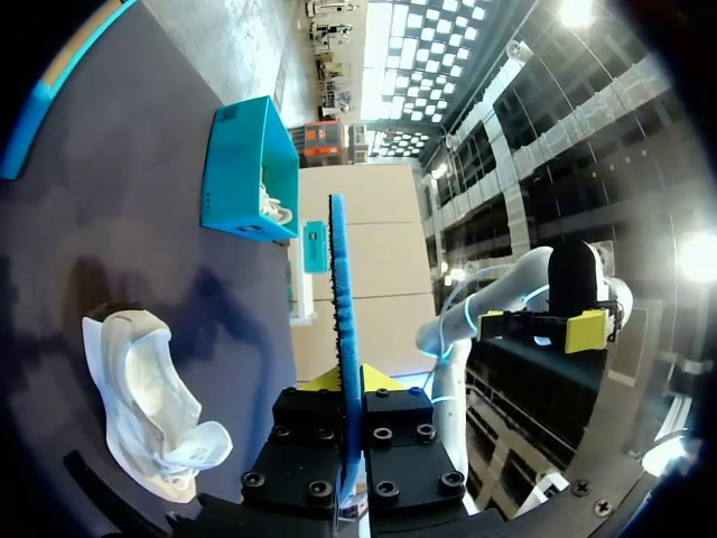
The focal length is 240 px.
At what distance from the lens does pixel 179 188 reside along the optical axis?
32.2 cm

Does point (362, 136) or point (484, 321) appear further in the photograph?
point (362, 136)

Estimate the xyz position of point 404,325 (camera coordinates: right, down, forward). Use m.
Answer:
(0.485, 0.510, 2.300)

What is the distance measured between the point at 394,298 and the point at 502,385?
14.905 feet

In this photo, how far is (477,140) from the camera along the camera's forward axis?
533.7cm

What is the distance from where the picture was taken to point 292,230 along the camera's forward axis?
742 millimetres

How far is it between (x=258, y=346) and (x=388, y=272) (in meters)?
1.868

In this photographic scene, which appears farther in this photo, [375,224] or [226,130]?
[375,224]

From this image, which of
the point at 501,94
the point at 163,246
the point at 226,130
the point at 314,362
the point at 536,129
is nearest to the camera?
the point at 163,246

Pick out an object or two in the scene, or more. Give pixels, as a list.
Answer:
- insole [342,304]

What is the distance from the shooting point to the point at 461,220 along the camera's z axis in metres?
6.511

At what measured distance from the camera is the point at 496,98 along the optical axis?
3.953 m

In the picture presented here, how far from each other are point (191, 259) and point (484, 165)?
6857 mm

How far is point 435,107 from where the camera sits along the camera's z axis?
6146 mm

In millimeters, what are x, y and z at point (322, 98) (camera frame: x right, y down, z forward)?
(-1080, -5554, 5902)

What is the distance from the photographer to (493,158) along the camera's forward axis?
4889mm

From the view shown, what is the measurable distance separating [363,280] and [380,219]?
0.709 meters

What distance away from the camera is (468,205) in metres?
5.980
